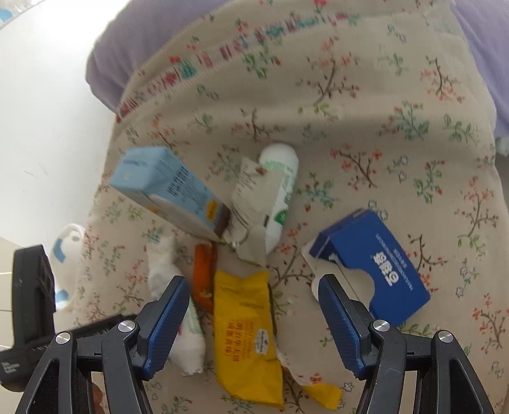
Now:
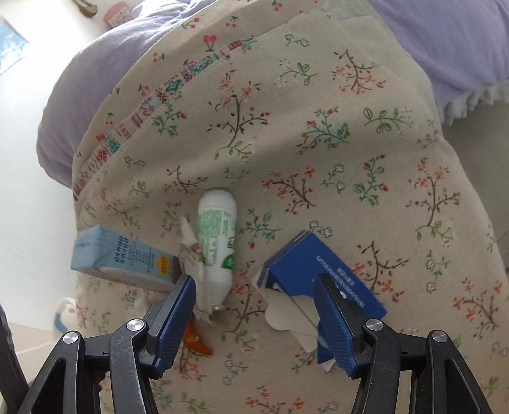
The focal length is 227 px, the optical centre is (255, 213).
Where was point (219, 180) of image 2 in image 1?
[295, 135]
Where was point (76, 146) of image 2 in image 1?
[141, 64]
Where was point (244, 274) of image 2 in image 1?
[293, 235]
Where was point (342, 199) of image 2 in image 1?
[401, 189]
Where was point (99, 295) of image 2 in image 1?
[116, 227]
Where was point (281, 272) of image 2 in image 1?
[340, 242]
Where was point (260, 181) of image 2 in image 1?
[329, 149]
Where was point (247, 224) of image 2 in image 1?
[307, 186]
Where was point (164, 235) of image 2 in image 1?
[210, 178]
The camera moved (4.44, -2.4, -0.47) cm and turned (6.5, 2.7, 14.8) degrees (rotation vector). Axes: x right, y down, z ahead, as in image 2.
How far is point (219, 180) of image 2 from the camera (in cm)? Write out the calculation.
Same point in image 1: (295, 135)
Lens distortion: small
Without the rotation = (295, 135) rotated by (-6.5, -2.7, -14.8) degrees = (266, 157)
Disparity in x = 266 − 219 = 47 px
Pixels from centre = 266 − 255 = 11 px
Depth = (focal length × move right − pixels from centre × move ahead) ÷ disparity = (227 × 4.44 − 11 × (-0.47)) ÷ 47 = (1007.88 − (-5.17)) ÷ 47 = 1013.05 ÷ 47 = 21.6 cm
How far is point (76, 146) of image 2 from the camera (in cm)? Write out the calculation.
Same point in image 1: (141, 64)
Lens distortion: too large to triangulate
Depth by eye ≈ 21.0 cm
